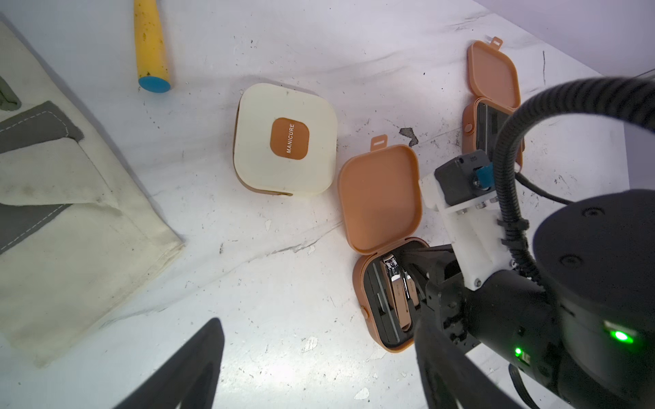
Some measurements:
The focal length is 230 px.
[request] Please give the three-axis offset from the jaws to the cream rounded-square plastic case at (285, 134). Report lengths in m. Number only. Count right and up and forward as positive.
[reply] -0.040, 0.038, 0.184
